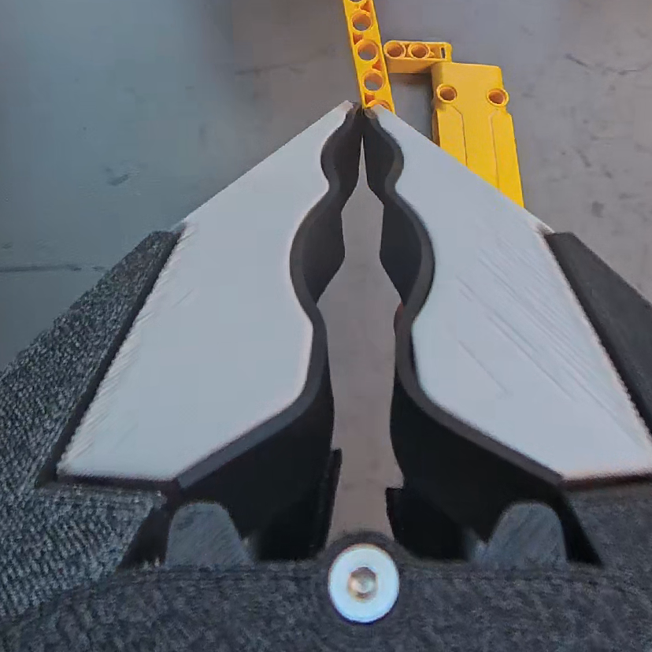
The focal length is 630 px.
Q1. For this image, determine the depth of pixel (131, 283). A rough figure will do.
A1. about 9 centimeters

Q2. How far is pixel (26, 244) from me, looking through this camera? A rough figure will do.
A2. about 18 centimeters

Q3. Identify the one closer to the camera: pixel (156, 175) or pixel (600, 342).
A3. pixel (600, 342)

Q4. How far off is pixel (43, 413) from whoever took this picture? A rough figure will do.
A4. about 8 centimeters

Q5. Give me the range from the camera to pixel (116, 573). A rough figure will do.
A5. about 6 centimeters

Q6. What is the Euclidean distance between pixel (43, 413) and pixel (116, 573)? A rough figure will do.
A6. about 2 centimeters

